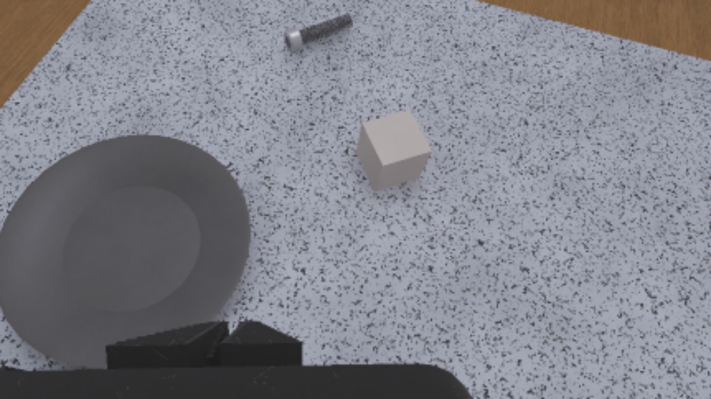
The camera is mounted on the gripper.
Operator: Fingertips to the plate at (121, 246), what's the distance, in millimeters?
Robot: Approximately 168 mm.
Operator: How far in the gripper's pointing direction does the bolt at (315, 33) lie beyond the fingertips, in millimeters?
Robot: That'd be 235 mm.
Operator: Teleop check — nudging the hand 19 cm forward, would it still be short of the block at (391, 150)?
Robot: No.
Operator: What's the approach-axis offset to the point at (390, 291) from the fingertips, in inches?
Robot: Roughly 5.1 in.
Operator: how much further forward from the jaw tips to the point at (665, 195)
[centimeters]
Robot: Approx. 17.5 cm.
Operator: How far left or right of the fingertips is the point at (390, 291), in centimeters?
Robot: Best guess: 7.8 cm right.
